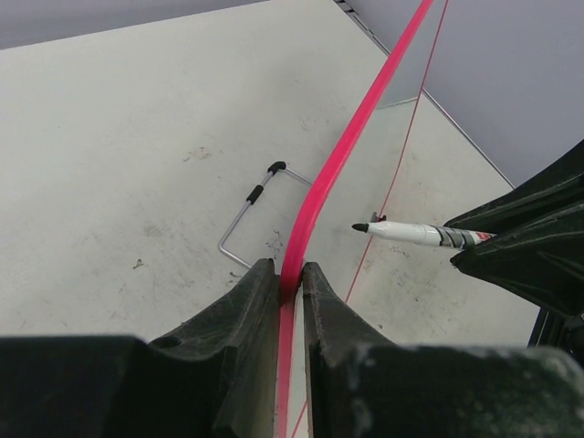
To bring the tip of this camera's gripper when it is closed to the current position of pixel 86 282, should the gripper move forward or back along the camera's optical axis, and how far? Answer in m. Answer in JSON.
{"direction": "forward", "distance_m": 0.205}

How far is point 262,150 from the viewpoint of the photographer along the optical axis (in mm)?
525

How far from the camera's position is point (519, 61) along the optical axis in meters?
0.723

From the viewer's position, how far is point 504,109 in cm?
77.9

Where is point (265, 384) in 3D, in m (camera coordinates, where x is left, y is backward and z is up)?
(0.006, -0.091, -0.039)

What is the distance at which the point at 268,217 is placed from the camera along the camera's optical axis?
18.78 inches

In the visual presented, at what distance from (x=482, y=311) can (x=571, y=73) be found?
46.4cm

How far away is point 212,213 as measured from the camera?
1.460ft

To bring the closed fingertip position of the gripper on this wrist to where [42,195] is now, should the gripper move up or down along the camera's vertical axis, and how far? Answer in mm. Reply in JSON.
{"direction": "up", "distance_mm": 41}

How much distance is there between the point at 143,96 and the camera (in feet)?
1.581

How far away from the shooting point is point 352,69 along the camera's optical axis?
717 mm

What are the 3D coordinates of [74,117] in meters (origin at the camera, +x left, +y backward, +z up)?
(0.233, -0.428, 0.109)

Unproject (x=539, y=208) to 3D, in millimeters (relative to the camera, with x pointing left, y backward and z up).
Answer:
(-125, -194, 5)

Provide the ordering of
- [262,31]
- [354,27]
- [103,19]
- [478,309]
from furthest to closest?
[354,27] → [262,31] → [478,309] → [103,19]

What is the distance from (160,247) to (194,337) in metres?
0.343

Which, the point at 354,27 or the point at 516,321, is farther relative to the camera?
the point at 354,27

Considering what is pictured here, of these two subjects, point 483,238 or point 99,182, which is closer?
point 483,238

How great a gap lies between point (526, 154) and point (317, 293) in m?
0.845

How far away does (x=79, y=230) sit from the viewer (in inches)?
14.73

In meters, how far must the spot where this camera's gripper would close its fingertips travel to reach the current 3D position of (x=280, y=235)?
0.322

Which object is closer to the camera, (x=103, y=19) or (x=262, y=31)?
(x=103, y=19)

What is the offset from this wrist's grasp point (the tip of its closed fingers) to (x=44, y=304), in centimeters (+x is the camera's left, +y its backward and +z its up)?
(20.6, -18.3, -5.3)

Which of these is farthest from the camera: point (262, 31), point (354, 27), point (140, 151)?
point (354, 27)

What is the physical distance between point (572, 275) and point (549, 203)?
1.50 inches

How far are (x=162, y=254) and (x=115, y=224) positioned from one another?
0.176 ft

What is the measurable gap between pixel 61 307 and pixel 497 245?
337 millimetres

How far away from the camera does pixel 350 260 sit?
1.640 ft
